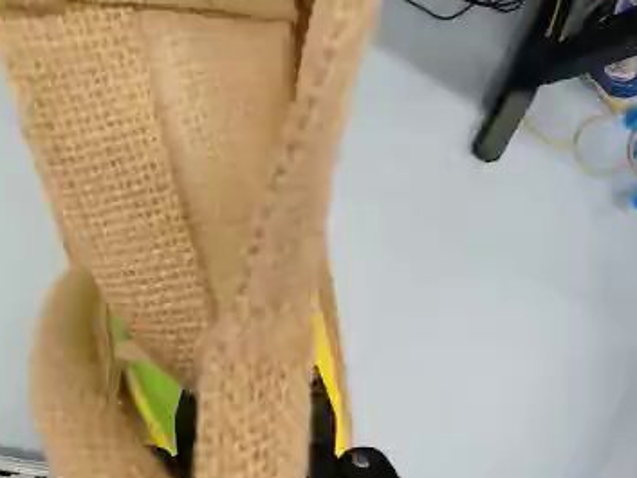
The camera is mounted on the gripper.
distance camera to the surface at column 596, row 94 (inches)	50
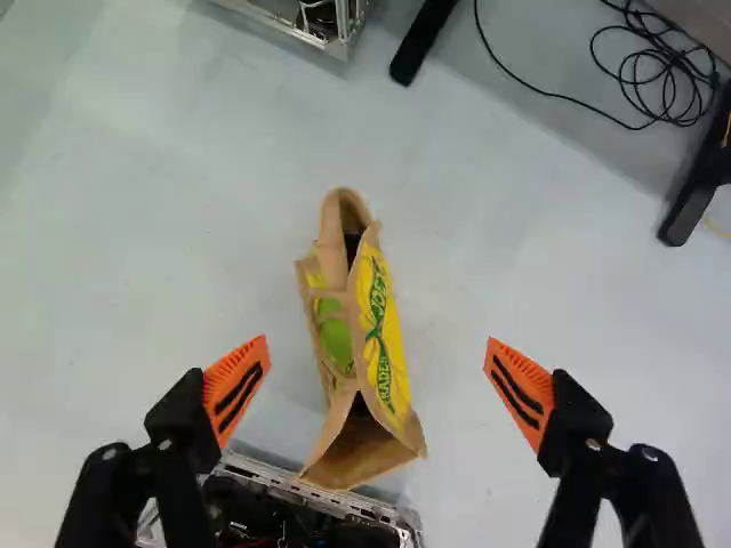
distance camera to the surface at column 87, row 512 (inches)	3
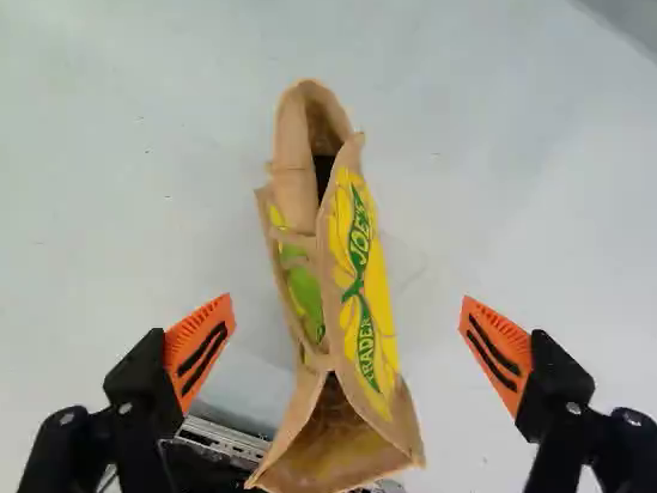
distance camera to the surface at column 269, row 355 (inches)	26
